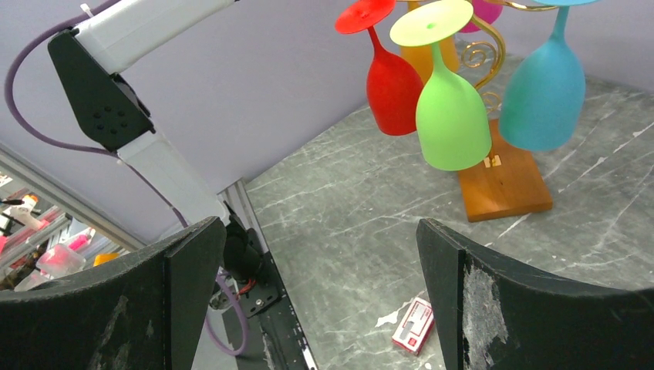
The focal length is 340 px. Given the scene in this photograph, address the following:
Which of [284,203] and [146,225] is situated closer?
[284,203]

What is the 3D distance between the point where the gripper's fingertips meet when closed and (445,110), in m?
0.257

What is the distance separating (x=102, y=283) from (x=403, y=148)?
26.72 inches

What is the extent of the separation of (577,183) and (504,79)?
314mm

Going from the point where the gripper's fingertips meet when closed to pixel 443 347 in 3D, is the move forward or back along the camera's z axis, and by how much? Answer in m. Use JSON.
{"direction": "back", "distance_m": 0.034}

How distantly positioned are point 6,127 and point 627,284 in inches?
39.38

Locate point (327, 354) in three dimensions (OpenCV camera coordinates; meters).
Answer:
(-0.008, 0.253, 0.491)

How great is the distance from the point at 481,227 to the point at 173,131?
64.9 centimetres

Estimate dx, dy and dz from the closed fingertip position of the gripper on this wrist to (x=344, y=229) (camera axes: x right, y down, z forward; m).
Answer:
(0.027, 0.068, 0.483)

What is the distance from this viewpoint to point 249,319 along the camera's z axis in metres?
0.580

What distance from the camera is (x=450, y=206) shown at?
1.879 feet

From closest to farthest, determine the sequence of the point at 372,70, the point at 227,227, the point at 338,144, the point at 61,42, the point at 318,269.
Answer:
the point at 61,42 < the point at 372,70 < the point at 227,227 < the point at 318,269 < the point at 338,144

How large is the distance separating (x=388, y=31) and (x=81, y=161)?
0.749 metres

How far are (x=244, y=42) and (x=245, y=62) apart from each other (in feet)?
0.135

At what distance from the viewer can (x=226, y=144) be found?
31.69 inches

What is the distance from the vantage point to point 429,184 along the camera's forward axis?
62.3 centimetres

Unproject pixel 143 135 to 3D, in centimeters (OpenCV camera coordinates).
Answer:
(-23.7, -6.0, 41.7)

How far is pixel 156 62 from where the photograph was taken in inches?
25.70

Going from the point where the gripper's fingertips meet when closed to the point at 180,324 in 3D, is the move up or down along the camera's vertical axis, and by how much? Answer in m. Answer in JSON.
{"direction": "down", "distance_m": 0.027}

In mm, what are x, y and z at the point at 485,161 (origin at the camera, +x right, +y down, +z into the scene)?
(264, -38, 578)

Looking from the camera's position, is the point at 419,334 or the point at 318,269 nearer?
the point at 419,334

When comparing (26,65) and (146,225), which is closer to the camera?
(26,65)

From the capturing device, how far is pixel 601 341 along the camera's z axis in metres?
0.052

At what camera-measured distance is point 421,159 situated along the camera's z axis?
0.673m

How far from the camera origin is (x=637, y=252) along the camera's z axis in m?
0.418

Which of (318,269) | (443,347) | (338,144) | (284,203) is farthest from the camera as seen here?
(338,144)

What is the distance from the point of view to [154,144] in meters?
0.430
